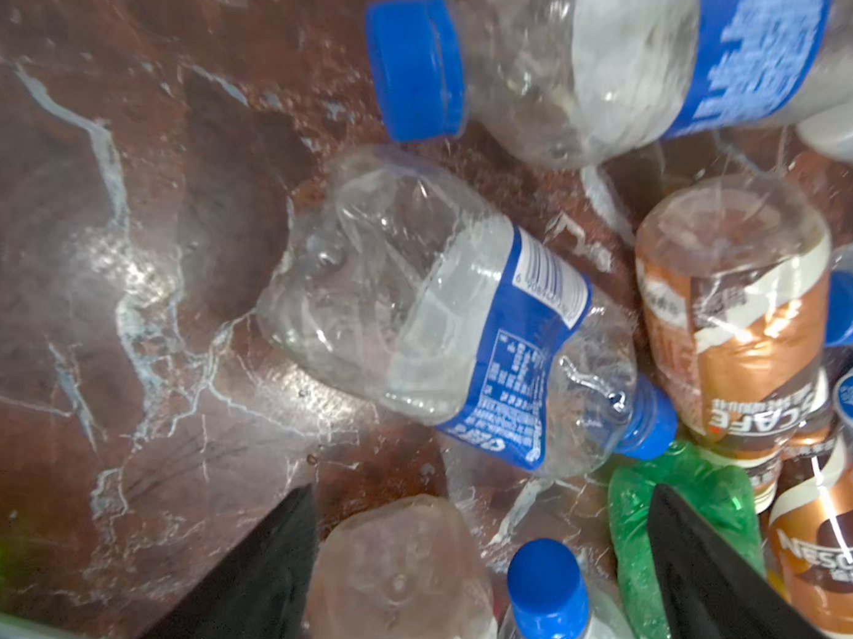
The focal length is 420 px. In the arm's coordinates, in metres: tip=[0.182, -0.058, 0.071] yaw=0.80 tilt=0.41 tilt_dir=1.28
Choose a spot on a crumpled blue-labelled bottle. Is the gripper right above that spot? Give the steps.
Crumpled blue-labelled bottle: at (453, 341)
Where the gripper would land: (409, 370)
Gap right in the picture ≈ 0.002 m
Gap up in the picture ≈ 0.031 m
Picture right, in the arm's axes = (cos(yaw), sin(yaw)) = (cos(0.80), sin(0.80)) = (0.697, 0.717)
Picture up, in the arm's axes = (-sin(yaw), cos(yaw)) = (-0.717, 0.697)
Move = gap right × picture right + gap up × picture up = 0.002 × (0.697, 0.717) + 0.031 × (-0.717, 0.697) = (-0.021, 0.023) m
Target = tip + move = (0.182, -0.058) + (-0.021, 0.023) = (0.161, -0.035) m
Distance to move = √((-0.021)² + 0.023²) = 0.031 m
Lined up (within 0.02 m)? 0.031 ≥ 0.02, so no
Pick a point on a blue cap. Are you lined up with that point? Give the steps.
Blue cap: at (547, 584)
Where the gripper would land: (409, 370)
Gap right in the picture ≈ 0.042 m
Gap up in the picture ≈ -0.076 m
Picture right, in the arm's axes = (cos(yaw), sin(yaw)) = (cos(0.80), sin(0.80)) = (0.697, 0.717)
Picture up, in the arm's axes = (-sin(yaw), cos(yaw)) = (-0.717, 0.697)
Move = gap right × picture right + gap up × picture up = 0.042 × (0.697, 0.717) + (-0.076) × (-0.717, 0.697) = (0.084, -0.023) m
Target = tip + move = (0.182, -0.058) + (0.084, -0.023) = (0.266, -0.081) m
Distance to move = √(0.084² + (-0.023)²) = 0.087 m
Lined up (within 0.02 m)? 0.087 ≥ 0.02, so no
